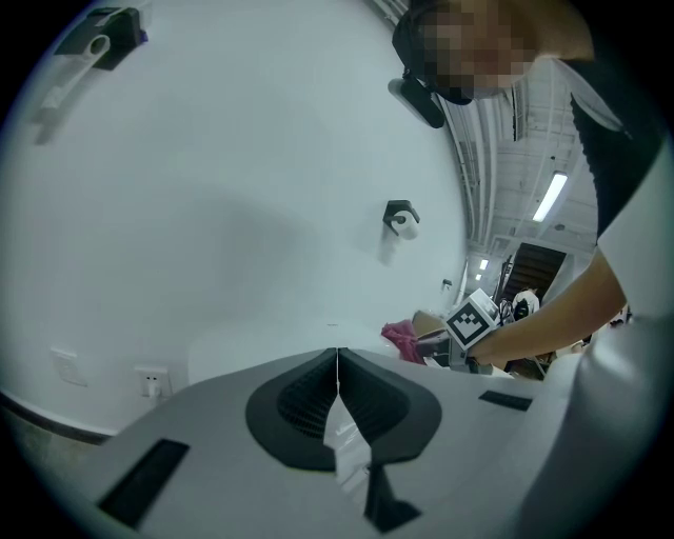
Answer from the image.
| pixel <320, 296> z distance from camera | 50.4 cm. |
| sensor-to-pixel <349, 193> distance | 49.1 cm. |
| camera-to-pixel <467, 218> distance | 266.4 cm. |
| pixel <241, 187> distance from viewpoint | 29.0 cm. |
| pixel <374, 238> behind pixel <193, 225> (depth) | 38.7 cm. |
